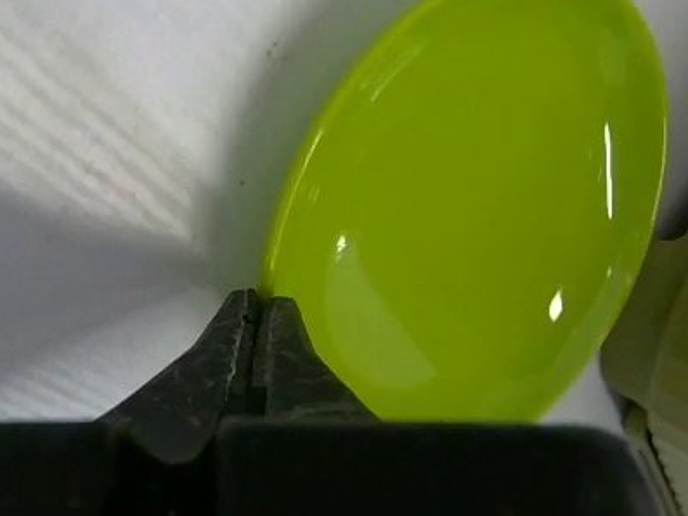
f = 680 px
The depth at the plate near x=475, y=196 is 20.3 centimetres.
Between point x=285, y=106 and point x=463, y=269, the greater distance from the camera belongs to point x=463, y=269.
Point x=278, y=56 appears at a camera distance of 15.1 centimetres.
The plate near x=475, y=196 lies at a distance from point x=520, y=262 of about 3.7 centimetres.
From the camera's viewpoint, the closer of point x=73, y=270 and point x=434, y=307 is point x=73, y=270.
Point x=160, y=208 has a depth from the camera of 14.3 centimetres.
The picture puts point x=520, y=262 at a depth of 22.8 centimetres.
